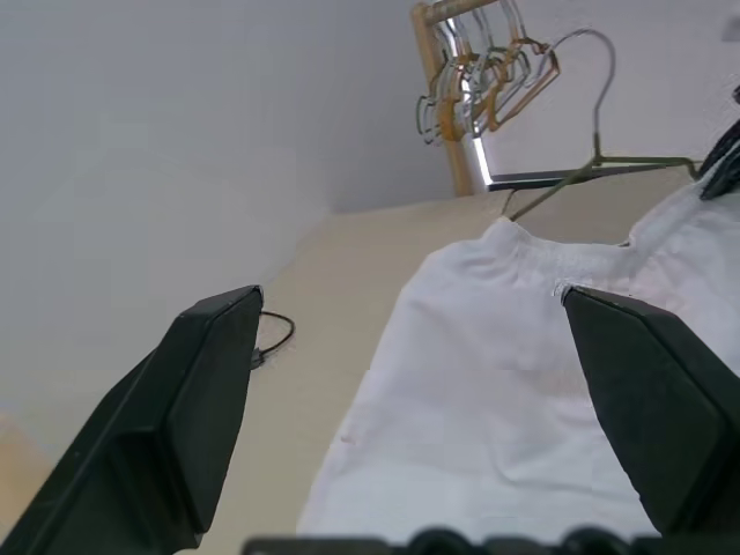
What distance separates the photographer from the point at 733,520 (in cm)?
6.0

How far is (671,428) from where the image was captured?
6.9 centimetres

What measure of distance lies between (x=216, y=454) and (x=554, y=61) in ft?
3.018

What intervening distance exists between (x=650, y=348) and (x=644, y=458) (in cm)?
1.9

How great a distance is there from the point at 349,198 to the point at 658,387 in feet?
3.106

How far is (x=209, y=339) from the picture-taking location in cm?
7.3

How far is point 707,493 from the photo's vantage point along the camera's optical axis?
63 millimetres

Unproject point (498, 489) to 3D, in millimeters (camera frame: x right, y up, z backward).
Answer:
(86, -139, -296)

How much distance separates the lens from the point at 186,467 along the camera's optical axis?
0.211ft

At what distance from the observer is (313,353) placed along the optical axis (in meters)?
0.537

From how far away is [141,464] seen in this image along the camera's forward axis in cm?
6.1

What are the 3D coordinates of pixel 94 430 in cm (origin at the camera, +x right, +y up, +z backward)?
(-3.7, -2.0, -6.0)

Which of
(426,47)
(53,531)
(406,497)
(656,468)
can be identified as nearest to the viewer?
(53,531)

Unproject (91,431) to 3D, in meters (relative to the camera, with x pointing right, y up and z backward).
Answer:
(-0.037, -0.021, -0.060)

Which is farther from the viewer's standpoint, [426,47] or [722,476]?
[426,47]

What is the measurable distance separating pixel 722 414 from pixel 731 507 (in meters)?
0.013

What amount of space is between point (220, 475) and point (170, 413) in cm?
2.1

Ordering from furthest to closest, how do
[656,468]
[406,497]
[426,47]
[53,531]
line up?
[426,47]
[406,497]
[656,468]
[53,531]

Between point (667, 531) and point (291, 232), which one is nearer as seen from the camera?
point (667, 531)

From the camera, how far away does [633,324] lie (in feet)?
0.259

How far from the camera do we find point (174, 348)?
0.070 meters

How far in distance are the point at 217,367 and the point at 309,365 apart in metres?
0.451

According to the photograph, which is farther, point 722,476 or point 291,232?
point 291,232
